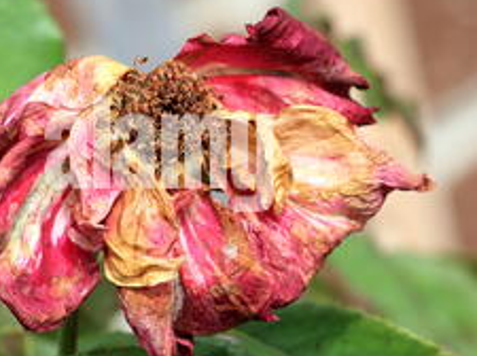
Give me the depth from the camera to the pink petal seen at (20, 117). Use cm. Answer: 35.0 centimeters
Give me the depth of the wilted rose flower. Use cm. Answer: 34.9 centimeters
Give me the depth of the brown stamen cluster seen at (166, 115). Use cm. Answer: 35.3 centimeters
